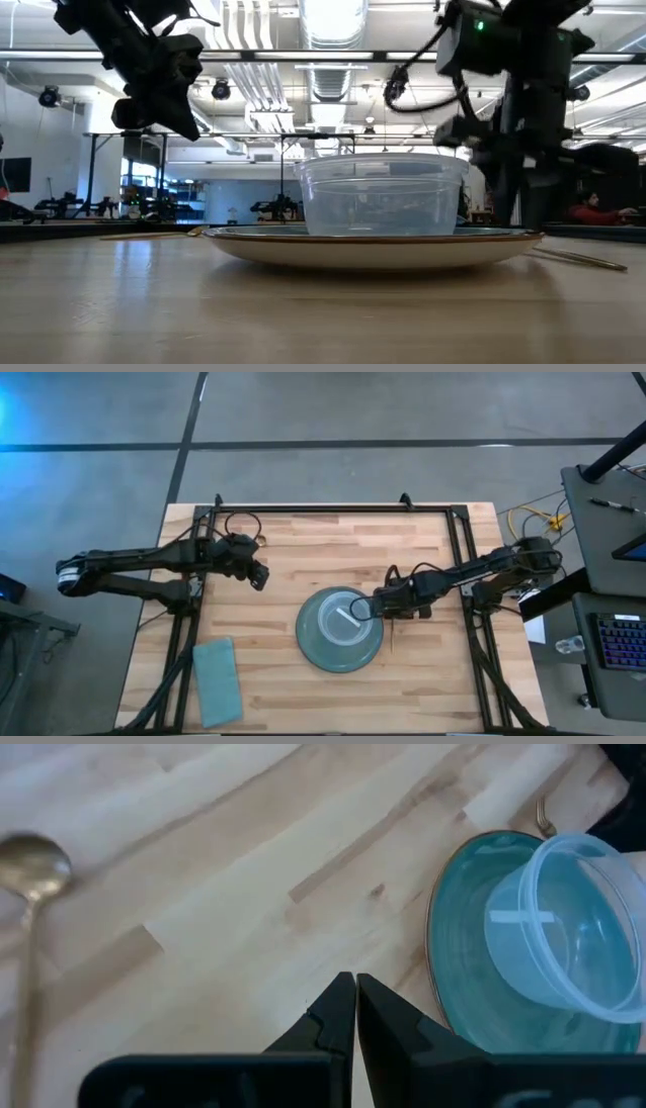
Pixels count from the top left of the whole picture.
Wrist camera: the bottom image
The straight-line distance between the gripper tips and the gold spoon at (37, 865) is 215 millimeters.
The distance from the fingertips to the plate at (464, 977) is 214 millimeters.
